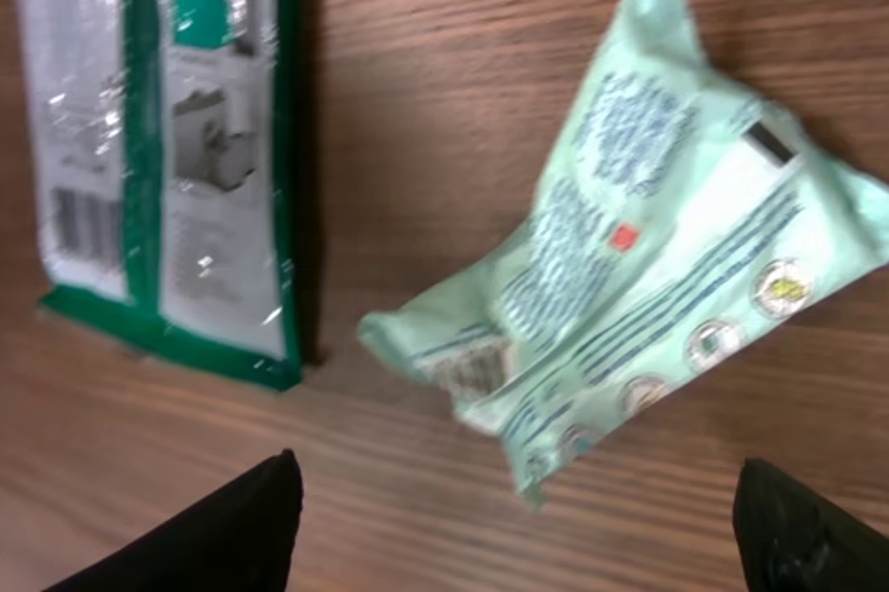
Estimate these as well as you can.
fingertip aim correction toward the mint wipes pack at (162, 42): 12.6 centimetres to the left; 6.5 centimetres up
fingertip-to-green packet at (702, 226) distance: 6.7 centimetres
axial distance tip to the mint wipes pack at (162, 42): 14.0 centimetres
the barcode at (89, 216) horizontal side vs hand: left
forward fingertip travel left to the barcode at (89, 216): 14.6 centimetres
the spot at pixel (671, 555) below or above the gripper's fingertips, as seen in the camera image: below
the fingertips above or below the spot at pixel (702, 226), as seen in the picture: below
